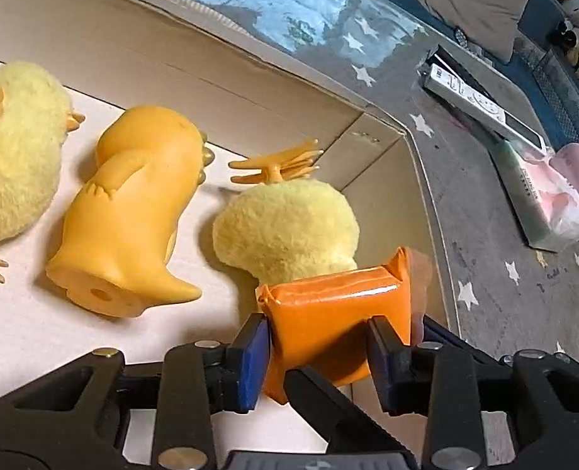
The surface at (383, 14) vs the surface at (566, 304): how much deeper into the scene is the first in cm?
7.1 cm
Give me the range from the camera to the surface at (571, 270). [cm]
47.1 cm
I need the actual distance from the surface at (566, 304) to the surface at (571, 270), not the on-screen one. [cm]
6.8 cm
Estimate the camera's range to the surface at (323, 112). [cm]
24.5 cm
